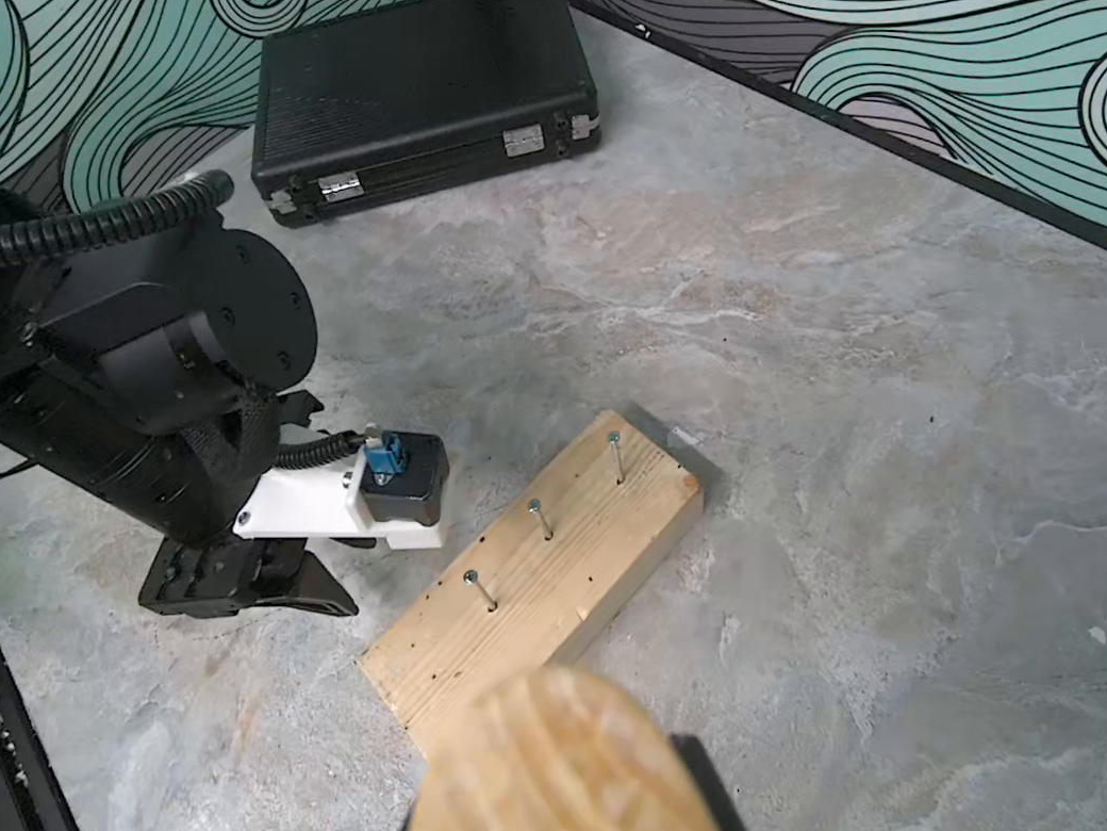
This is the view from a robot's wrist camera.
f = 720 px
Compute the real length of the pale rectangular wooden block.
The span of the pale rectangular wooden block along its longest direction is 20.3 centimetres.
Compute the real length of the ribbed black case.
The span of the ribbed black case along its longest direction is 29.6 centimetres.
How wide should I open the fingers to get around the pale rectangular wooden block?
The span of the pale rectangular wooden block from edge to edge is 8.4 centimetres.
